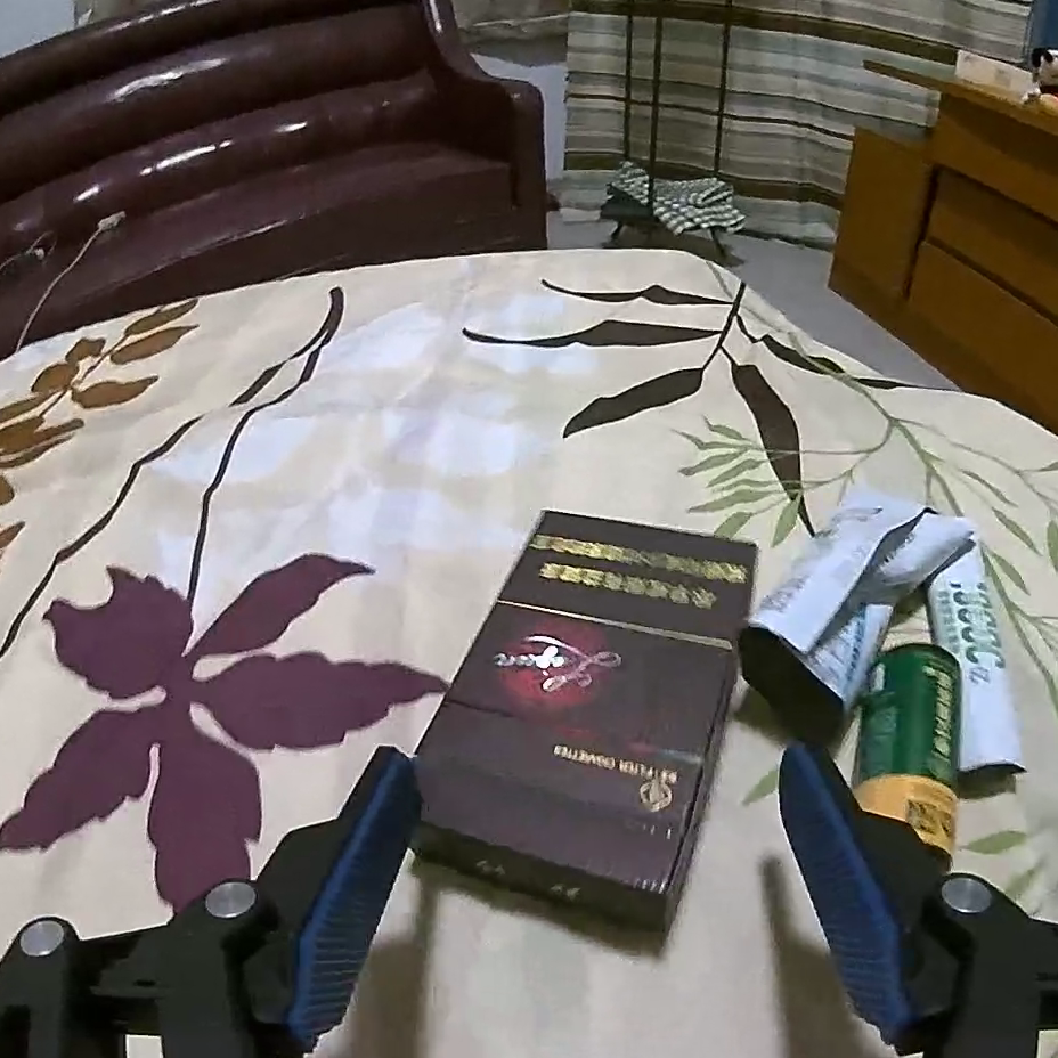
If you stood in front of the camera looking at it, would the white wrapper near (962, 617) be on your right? No
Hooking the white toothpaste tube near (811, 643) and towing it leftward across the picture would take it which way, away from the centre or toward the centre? Toward the centre
